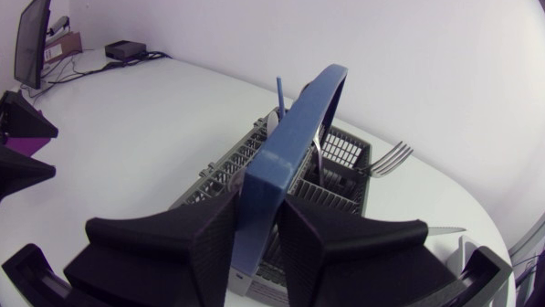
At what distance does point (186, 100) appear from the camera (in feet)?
1.607

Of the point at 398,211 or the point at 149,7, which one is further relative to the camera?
the point at 149,7

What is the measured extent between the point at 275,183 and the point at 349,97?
53.1cm

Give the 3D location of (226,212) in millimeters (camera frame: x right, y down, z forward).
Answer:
(-17, 23, 76)

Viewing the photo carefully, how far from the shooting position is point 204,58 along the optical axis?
2.167 ft

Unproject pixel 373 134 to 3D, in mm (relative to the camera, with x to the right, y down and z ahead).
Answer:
(299, -51, 559)

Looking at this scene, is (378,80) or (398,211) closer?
(398,211)

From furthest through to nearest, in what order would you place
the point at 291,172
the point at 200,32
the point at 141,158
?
the point at 200,32 → the point at 141,158 → the point at 291,172

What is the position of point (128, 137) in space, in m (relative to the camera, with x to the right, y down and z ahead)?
(-0.294, -0.029, 0.350)

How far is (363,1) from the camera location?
370 mm

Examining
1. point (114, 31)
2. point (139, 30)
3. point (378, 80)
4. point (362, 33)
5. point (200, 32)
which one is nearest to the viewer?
point (362, 33)

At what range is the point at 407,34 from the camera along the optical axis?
1.210ft

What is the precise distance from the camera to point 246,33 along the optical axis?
0.550 m

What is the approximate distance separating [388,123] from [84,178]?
0.725 metres

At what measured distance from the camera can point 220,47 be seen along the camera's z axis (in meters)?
0.613

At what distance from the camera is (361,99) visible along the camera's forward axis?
0.522 m

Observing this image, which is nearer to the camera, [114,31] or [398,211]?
[398,211]

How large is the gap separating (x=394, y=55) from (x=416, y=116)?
0.179 m

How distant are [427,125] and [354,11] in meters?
0.367

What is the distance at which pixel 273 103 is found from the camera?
0.553 metres

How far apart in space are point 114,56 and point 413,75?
1.121 metres

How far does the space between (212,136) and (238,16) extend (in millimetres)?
397

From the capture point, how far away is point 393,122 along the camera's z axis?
0.515 metres
